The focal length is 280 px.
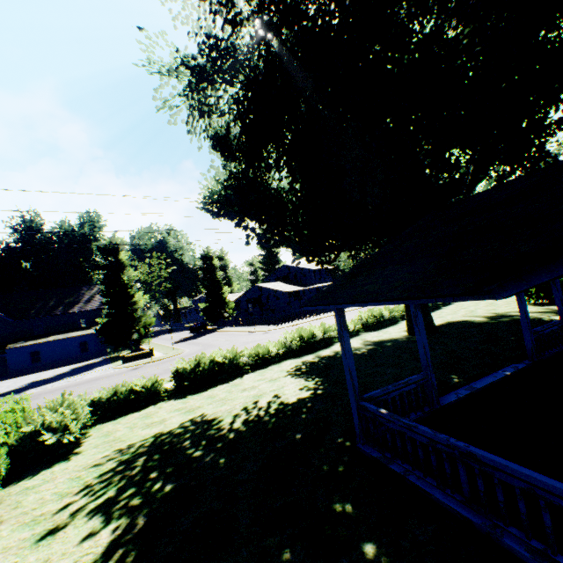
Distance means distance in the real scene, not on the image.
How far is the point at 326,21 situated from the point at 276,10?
109 inches

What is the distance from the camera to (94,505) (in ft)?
20.9

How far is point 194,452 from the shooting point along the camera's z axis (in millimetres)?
7953

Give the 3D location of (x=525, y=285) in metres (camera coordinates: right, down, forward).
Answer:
(2.42, 0.04, 2.79)

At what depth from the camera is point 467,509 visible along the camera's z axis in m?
4.33

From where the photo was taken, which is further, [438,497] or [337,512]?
[337,512]

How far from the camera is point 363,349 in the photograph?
16344 mm

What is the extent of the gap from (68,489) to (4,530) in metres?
1.26

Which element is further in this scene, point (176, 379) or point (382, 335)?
point (382, 335)

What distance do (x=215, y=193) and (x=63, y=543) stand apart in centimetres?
1603

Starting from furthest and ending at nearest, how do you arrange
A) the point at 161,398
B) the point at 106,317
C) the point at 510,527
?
the point at 106,317
the point at 161,398
the point at 510,527

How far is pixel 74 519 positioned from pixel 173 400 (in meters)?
7.11

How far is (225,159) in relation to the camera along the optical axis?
647 inches

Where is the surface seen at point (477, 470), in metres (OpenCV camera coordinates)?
(2.89, 2.79, 4.16)

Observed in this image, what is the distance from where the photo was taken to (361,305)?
509cm

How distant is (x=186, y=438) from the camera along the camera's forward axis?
894 cm

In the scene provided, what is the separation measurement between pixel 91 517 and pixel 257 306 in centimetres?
4502

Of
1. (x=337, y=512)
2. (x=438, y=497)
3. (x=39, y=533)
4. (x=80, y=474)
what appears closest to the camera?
(x=438, y=497)

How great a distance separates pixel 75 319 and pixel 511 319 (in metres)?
51.2

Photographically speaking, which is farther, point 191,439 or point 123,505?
point 191,439

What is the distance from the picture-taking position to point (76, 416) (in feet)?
34.5

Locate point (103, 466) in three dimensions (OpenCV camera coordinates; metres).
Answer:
(-5.11, 5.31, 8.08)

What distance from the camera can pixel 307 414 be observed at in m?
9.09
